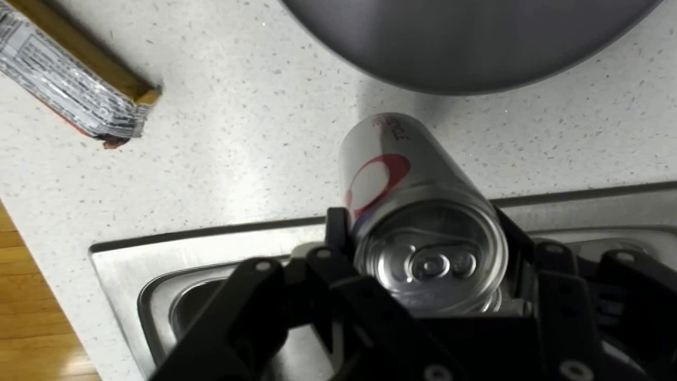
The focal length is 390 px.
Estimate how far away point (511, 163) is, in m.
0.272
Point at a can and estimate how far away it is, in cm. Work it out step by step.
Location: (426, 233)
Edges: (350, 227), (489, 202)
Span in pixels = sqrt((489 - 350)^2 + (227 - 202)^2) = 141 px
Actual span ≈ 5.0 cm
Distance from the camera = focal length * actual span / span in pixels = 390 * 5.0 / 141 = 13.8 cm
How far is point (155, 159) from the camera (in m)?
0.261
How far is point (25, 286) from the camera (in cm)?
137.7
